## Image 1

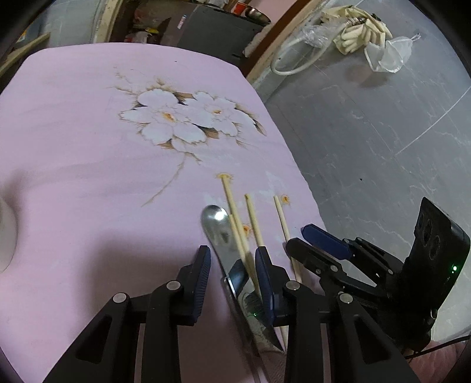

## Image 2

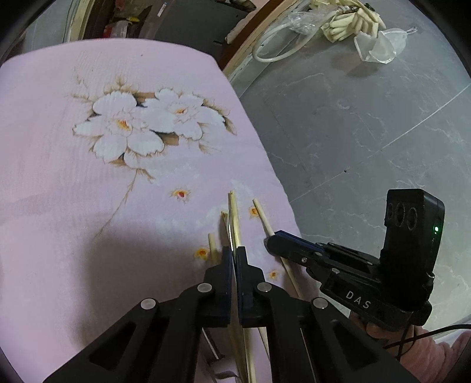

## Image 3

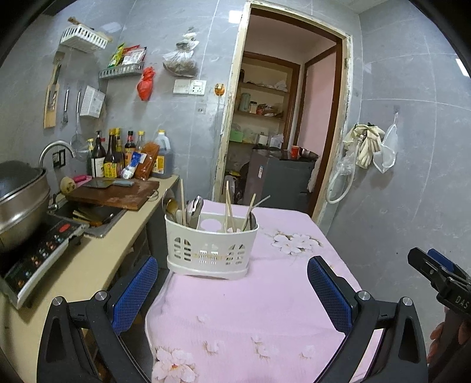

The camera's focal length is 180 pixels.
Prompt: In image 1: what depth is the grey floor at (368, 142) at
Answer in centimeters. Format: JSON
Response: {"result_cm": 46.2}

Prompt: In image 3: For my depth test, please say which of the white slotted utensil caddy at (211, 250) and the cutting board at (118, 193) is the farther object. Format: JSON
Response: {"result": "cutting board"}

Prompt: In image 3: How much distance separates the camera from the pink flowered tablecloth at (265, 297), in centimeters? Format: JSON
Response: {"result_cm": 34.0}

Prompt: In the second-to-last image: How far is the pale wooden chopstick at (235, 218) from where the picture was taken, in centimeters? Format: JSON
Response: {"result_cm": 15.1}

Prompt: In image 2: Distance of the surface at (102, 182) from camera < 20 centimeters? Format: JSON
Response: {"result": true}

